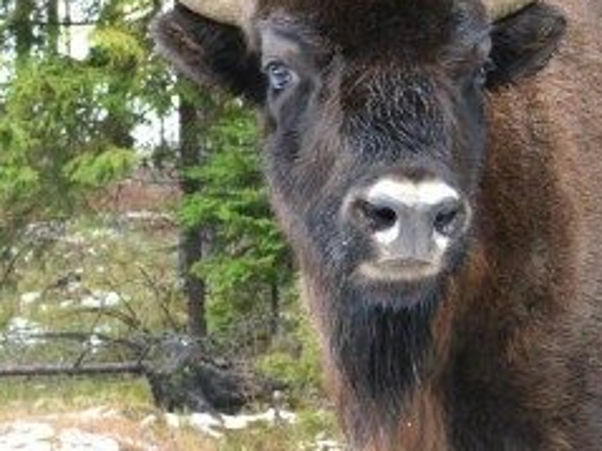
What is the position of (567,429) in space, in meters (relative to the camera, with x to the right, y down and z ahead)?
(0.67, 0.51, 4.30)

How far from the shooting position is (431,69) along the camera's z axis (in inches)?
166

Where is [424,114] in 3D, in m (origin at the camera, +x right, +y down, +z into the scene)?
(0.29, -0.26, 4.08)

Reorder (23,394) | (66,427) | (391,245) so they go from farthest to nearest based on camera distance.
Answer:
(23,394) > (66,427) > (391,245)

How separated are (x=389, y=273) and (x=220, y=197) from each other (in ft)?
34.4

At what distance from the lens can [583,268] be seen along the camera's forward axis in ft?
14.5

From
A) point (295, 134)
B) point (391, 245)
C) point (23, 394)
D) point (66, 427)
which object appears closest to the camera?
point (391, 245)

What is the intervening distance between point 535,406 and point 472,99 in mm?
784

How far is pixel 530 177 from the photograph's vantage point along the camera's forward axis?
14.7 feet

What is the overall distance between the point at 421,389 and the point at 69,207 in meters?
11.6

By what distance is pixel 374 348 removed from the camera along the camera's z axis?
4.35 metres

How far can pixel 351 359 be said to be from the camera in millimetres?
4461

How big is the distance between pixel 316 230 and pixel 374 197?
608 mm

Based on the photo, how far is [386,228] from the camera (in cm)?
383

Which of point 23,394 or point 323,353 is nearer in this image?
point 323,353

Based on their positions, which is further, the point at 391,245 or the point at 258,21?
the point at 258,21

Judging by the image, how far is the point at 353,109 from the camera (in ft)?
13.6

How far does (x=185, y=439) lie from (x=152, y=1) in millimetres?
3748

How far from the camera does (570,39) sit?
16.8 ft

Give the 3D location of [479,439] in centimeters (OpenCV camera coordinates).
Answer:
(46, 55, 441)

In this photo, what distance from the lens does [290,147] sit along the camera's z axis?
4556mm

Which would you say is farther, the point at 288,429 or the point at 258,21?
the point at 288,429

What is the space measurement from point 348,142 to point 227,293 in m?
12.3
